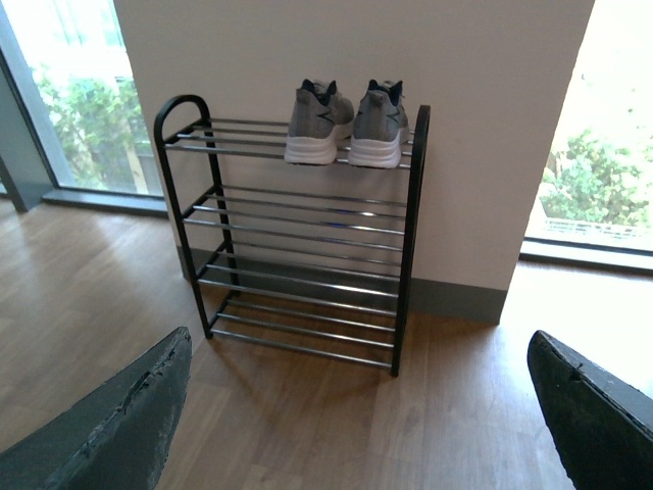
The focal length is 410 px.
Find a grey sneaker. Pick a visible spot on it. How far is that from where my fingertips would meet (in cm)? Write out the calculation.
Where the fingertips would meet: pixel (358, 341), depth ≈ 10.0 cm
Grey sneaker: pixel (322, 114), depth ≈ 67.0 cm
Ahead = object depth - fingertip depth = 67.0 - 10.0 = 57.0 cm
Right of the fingertips ≈ -1.4 cm
Down from the fingertips ≈ -24.5 cm
Straight-line distance = sqrt(ahead^2 + right^2 + down^2) = sqrt(57.0^2 + (-1.4)^2 + (-24.5)^2) = 62.1 cm
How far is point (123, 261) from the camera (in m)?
1.351
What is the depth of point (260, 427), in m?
0.824
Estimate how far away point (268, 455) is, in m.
0.777
